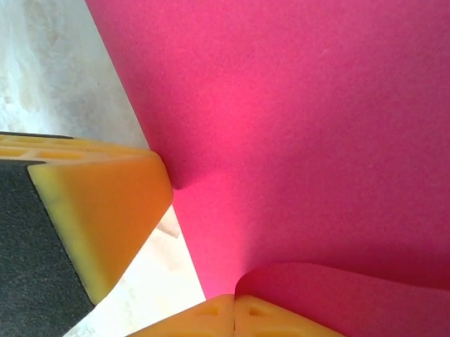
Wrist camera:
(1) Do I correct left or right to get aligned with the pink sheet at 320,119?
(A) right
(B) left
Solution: (A) right
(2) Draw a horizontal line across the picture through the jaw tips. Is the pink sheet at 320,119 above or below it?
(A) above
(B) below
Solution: (A) above
